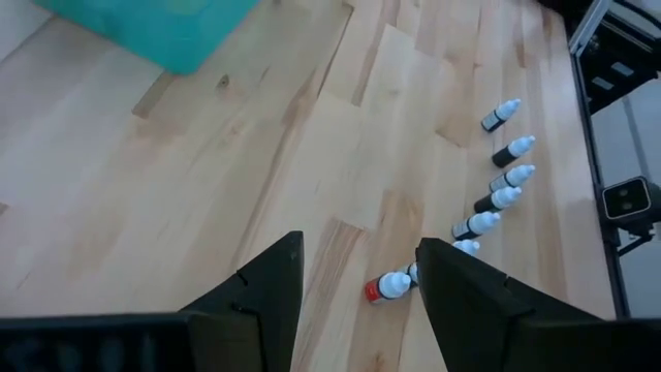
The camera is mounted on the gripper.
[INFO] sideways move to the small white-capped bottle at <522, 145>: Right 7in
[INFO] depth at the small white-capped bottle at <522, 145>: 14in
